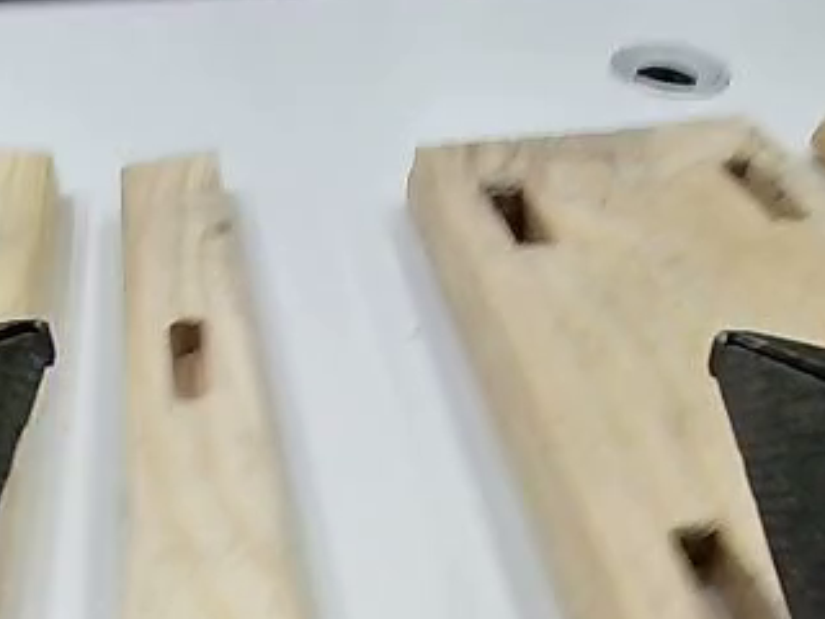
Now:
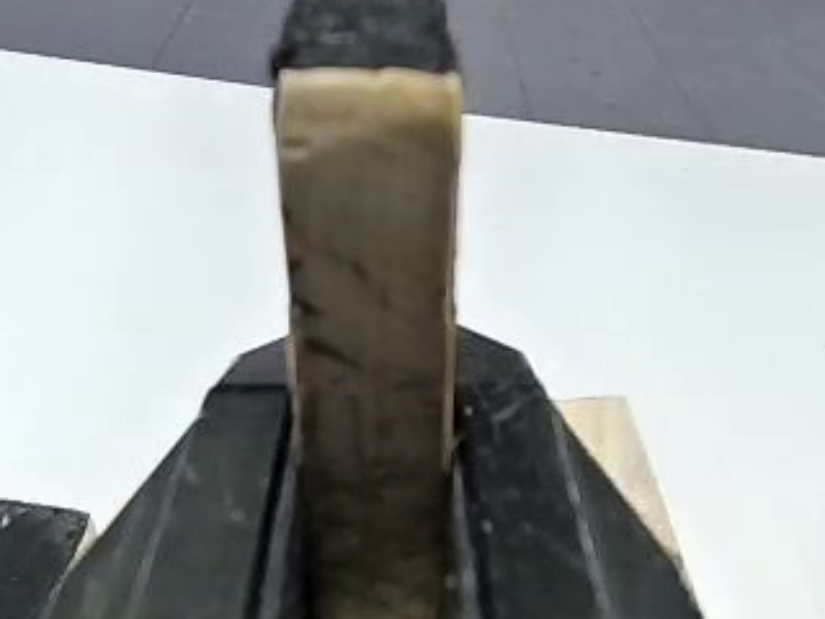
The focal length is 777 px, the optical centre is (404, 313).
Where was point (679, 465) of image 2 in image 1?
[273, 197]
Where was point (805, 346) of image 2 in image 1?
[398, 109]
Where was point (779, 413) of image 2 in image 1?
[363, 153]
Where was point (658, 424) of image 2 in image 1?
[264, 176]
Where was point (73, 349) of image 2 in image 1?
out of view
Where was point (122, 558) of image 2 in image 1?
on the gripper
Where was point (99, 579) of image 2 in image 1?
on the gripper
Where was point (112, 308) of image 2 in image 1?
out of view
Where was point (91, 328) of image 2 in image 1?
out of view
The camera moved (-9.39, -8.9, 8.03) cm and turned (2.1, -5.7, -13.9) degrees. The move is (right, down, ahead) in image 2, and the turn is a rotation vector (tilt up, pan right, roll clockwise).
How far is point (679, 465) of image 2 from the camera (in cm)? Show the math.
Match in image 1: (273, 197)
Lens distortion: small
With the camera's turn undone = (273, 197) rotated by (-2.1, 5.7, 13.9) degrees = (379, 208)
Parallax in x = 379 − 679 = -300 px
Pixels from centre = 379 − 404 = -25 px
Depth = (focal length × move right − pixels from centre × move ahead) ÷ parallax = (777 × (-9.39) − (-25) × 8.03) ÷ (-300) = (-7296.03 − (-200.75)) ÷ (-300) = -7095.28 ÷ (-300) = 23.7 cm
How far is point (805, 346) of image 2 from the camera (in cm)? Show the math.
Match in image 1: (398, 109)
Lens distortion: small
With the camera's turn undone = (398, 109) rotated by (-2.1, 5.7, 13.9) degrees = (520, 151)
Parallax in x = 520 − 805 = -285 px
Pixels from centre = 520 − 404 = 116 px
Depth = (focal length × move right − pixels from centre × move ahead) ÷ parallax = (777 × (-9.39) − 116 × 8.03) ÷ (-285) = (-7296.03 − 931.48) ÷ (-285) = -8227.51 ÷ (-285) = 28.9 cm
